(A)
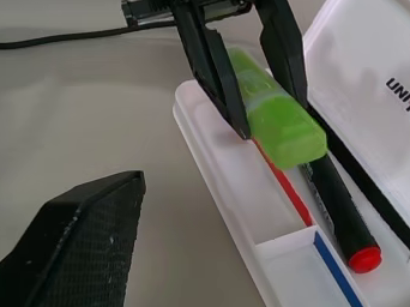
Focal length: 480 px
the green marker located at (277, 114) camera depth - 21.0 centimetres.
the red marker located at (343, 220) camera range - 22.6 centimetres.
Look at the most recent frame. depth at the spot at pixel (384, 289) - 21.5 centimetres.
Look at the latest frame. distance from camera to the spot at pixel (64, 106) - 30.2 centimetres.
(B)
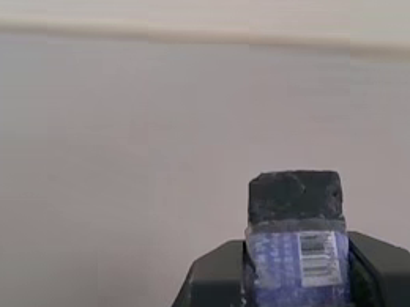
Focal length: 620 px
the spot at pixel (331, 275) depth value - 8.0 centimetres.
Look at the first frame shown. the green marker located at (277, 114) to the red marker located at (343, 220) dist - 6.4 centimetres.
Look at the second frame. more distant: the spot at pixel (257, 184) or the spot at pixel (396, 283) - The spot at pixel (257, 184).
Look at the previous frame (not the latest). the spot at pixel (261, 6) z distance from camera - 23.8 centimetres.
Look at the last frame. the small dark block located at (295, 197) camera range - 9.3 centimetres.
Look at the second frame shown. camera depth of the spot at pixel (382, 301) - 7.0 centimetres.
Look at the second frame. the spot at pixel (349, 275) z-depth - 8.0 centimetres.
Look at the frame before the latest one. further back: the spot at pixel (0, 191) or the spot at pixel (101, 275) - The spot at pixel (0, 191).
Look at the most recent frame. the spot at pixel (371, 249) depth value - 8.4 centimetres.
